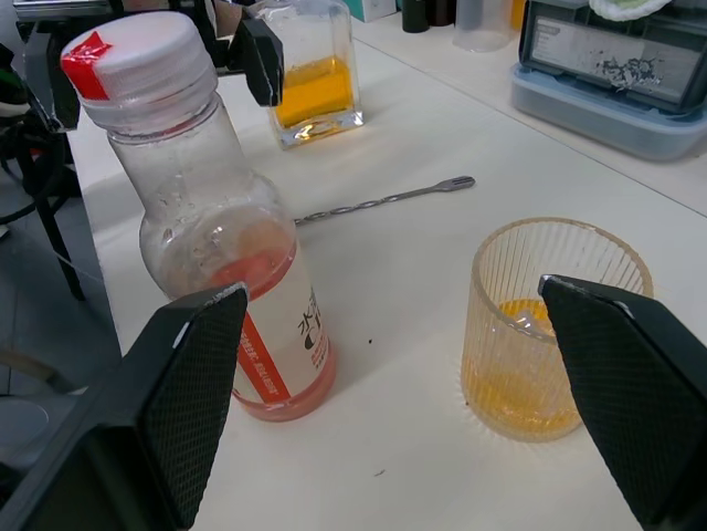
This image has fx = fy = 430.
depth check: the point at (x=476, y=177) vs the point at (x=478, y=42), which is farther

The point at (x=478, y=42).

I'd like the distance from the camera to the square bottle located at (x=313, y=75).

40.3 centimeters.

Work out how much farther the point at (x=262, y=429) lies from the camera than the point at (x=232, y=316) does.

14.8 centimeters.

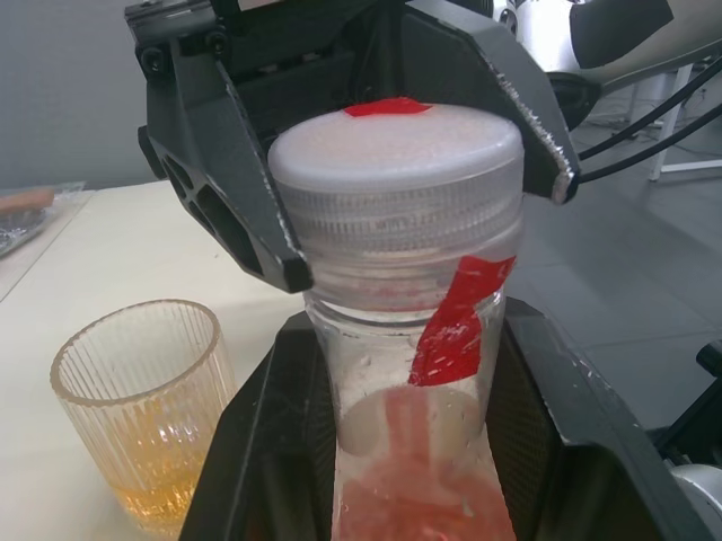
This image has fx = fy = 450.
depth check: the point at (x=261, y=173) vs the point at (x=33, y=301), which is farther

The point at (x=33, y=301).

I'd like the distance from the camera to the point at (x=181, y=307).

21.5 centimeters.

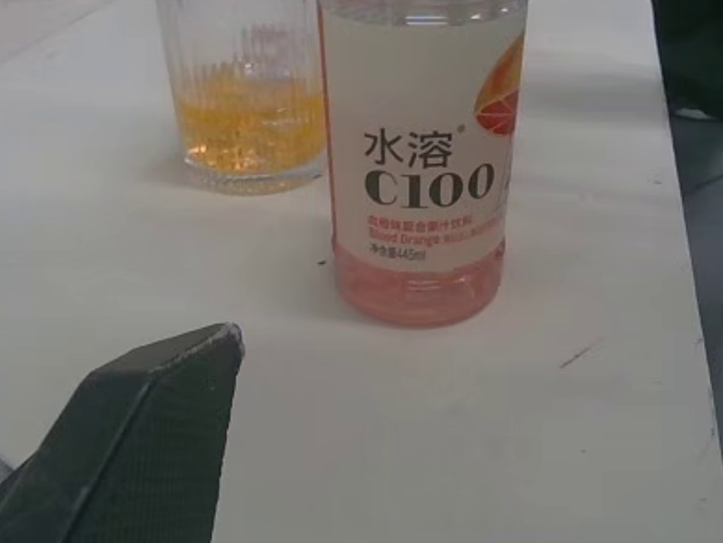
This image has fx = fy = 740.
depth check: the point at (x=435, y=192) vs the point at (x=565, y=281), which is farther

The point at (x=565, y=281).

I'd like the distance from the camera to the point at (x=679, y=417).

21.5 centimeters.

